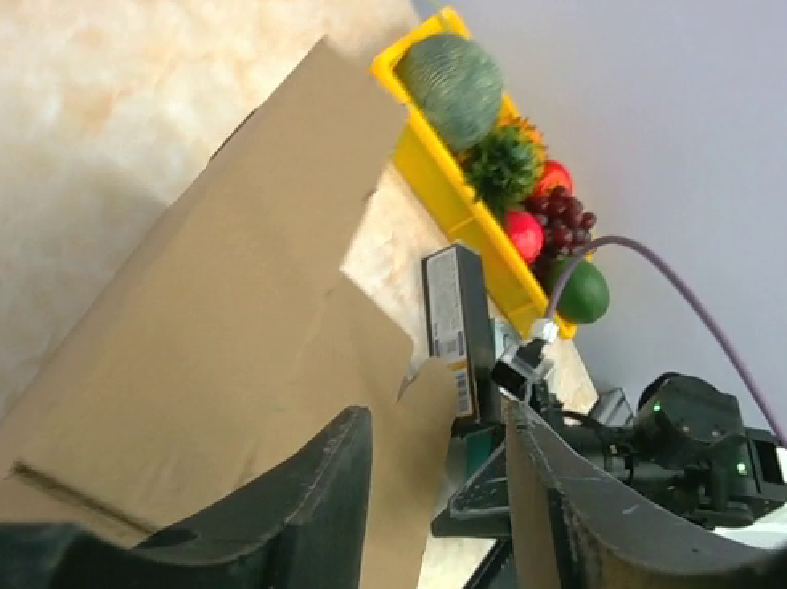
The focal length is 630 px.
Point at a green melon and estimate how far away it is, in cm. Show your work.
Location: (450, 79)
Edges: (423, 39), (489, 129)
Size in the image = √((489 - 423)² + (129 - 39)²) = 112 px
Physical size ≈ 11.3 cm
Depth = focal length · physical size / size in the image = 630 · 11.3 / 112 = 63.6 cm
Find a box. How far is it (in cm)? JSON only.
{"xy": [228, 337], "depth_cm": 21.3}
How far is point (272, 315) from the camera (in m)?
0.229
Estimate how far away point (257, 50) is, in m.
0.562
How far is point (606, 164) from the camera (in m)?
0.855
